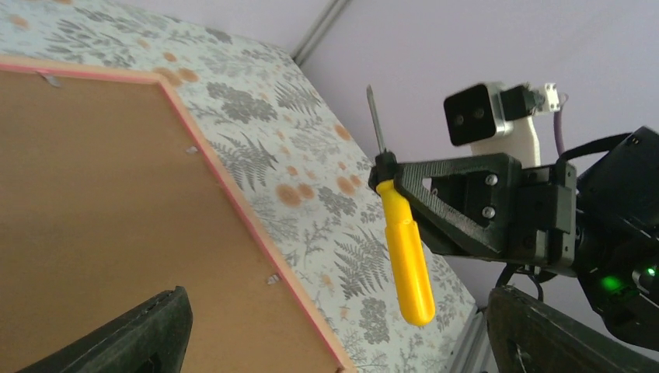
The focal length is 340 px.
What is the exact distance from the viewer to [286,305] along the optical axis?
349 mm

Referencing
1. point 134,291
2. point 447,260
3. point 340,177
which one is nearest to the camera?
point 134,291

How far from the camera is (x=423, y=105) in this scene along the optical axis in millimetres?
697

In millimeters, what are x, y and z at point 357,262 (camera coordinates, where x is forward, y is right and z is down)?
(487, 38, 111)

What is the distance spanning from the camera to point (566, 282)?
60.8 cm

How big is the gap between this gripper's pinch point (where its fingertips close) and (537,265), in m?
0.153

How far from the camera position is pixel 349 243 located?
1.653 feet

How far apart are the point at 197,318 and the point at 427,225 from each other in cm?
20.8

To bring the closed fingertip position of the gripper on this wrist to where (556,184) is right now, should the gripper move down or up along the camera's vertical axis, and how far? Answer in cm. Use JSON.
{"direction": "up", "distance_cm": 3.5}

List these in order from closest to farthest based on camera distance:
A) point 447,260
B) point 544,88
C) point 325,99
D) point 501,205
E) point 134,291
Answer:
point 501,205 < point 544,88 < point 134,291 < point 447,260 < point 325,99

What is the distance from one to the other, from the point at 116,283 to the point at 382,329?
31.3cm

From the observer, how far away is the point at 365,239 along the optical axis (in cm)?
53.7

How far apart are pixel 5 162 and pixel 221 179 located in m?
0.184

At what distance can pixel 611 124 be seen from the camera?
0.537 m

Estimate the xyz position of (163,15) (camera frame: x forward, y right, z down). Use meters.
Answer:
(0.565, -0.284, -0.289)

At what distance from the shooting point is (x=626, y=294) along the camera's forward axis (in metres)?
0.242

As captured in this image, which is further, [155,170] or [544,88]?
[155,170]

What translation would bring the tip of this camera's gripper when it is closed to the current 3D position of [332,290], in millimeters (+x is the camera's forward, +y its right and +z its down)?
(328, 0, 97)

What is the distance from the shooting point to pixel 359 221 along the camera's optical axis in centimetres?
55.6

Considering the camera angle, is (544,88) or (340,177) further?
(340,177)

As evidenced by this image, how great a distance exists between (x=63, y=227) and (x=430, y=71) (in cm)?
64.4

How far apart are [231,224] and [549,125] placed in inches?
21.76

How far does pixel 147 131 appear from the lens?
0.372m

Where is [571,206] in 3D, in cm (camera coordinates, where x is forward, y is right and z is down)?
(19.4, 14.0, 1.2)

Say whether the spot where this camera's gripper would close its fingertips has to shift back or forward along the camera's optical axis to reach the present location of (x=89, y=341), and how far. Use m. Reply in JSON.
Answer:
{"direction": "back", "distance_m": 0.030}

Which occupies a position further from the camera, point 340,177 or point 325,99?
point 325,99

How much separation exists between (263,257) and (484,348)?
430 mm
